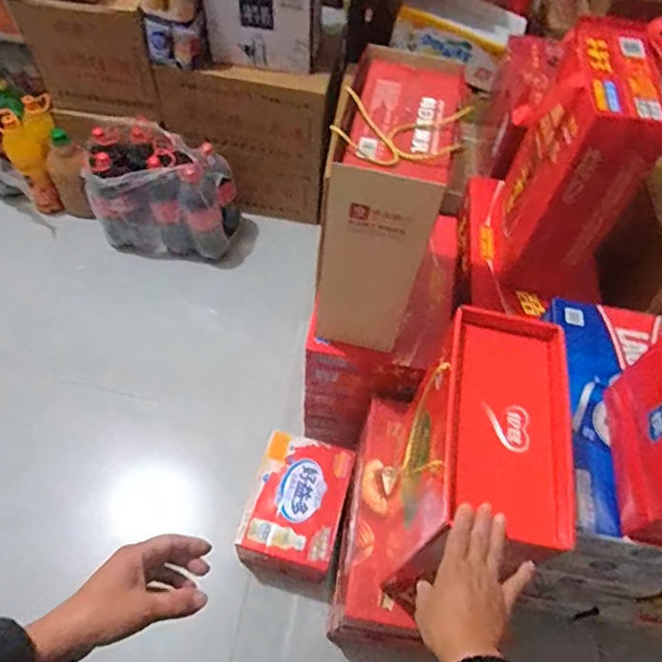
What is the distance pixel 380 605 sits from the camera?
92.3 cm

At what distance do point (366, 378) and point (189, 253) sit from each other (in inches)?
34.64

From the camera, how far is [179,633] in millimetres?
1312

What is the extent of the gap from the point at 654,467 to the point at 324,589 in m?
0.811

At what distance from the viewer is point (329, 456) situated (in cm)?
126.9

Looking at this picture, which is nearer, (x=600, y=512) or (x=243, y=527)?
(x=600, y=512)

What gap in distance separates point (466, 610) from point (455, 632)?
22mm

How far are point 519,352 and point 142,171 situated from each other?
47.77 inches

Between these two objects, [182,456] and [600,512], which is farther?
[182,456]

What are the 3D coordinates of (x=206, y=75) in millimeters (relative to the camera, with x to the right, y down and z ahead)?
(-337, -693, 1511)

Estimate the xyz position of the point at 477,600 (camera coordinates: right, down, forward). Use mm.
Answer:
(129, 238, 492)

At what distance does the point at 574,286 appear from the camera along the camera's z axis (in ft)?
3.677

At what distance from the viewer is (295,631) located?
1254 mm

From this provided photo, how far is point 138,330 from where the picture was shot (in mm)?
1945

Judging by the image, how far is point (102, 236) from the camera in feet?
5.896

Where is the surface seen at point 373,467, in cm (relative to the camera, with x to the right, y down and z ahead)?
(7.9, 25.5, 103.8)

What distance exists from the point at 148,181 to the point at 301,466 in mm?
896

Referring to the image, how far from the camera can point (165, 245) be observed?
1.736 meters

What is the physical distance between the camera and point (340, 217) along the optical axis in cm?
79.1

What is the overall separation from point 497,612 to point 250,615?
37.52 inches

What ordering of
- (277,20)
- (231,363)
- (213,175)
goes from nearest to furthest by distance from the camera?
(277,20)
(213,175)
(231,363)

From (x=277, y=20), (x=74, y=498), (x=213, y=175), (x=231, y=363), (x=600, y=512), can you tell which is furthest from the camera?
(x=74, y=498)

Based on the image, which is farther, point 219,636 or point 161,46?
point 161,46
